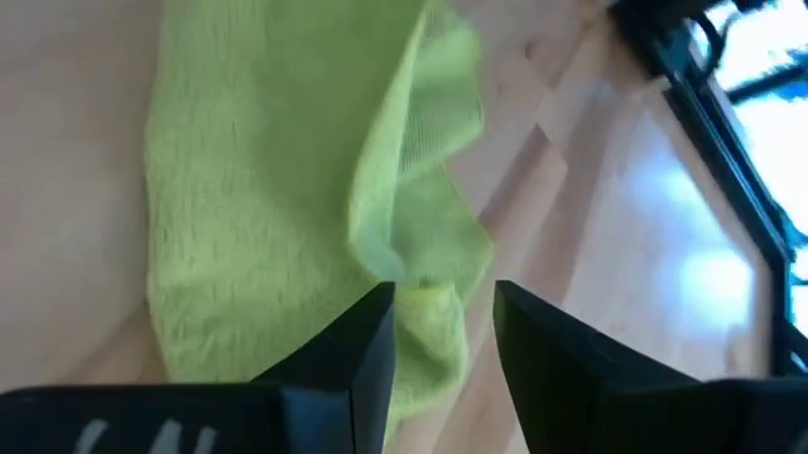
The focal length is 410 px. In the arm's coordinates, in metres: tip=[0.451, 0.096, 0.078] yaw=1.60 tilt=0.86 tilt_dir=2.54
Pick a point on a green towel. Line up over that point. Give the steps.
Green towel: at (316, 102)
Going straight down, the gripper lands at: (323, 319)
Offset right in the picture ~ -0.012 m
Offset up in the picture ~ 0.098 m
Picture right, in the arm's axes = (cos(yaw), sin(yaw)) = (cos(1.60), sin(1.60)) = (-0.029, 1.000)
Picture up, in the arm's axes = (-sin(yaw), cos(yaw)) = (-1.000, -0.029)
Move = offset right * picture right + offset up * picture up = -0.012 * (-0.029, 1.000) + 0.098 * (-1.000, -0.029) = (-0.098, -0.015) m
Goal = tip + move = (0.451, 0.096) + (-0.098, -0.015) = (0.353, 0.081) m
Distance to move = sqrt((-0.098)**2 + (-0.015)**2) = 0.099 m
Lined up before the move (within 0.02 m)? 0.099 >= 0.02, so no
